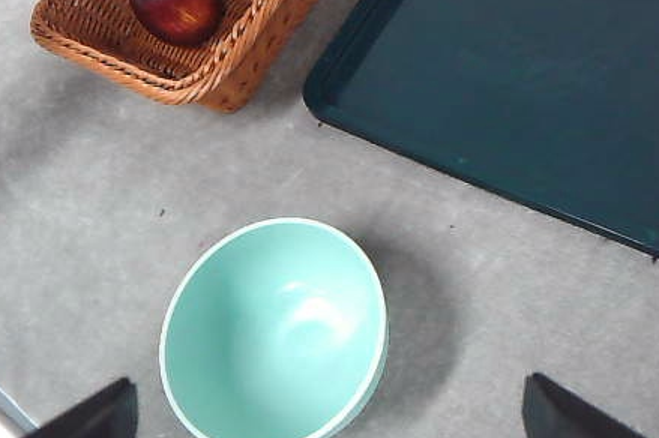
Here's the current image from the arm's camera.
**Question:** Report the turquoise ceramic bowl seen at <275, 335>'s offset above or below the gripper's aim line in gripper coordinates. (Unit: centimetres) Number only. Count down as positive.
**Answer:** 12.2

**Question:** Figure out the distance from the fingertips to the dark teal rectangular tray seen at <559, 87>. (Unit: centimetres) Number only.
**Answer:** 31.6

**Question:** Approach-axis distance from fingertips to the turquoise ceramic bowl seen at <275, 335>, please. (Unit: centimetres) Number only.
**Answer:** 23.8

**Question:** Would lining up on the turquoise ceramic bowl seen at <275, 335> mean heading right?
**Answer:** No.

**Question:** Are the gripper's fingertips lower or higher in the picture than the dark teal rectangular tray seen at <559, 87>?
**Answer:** Lower.

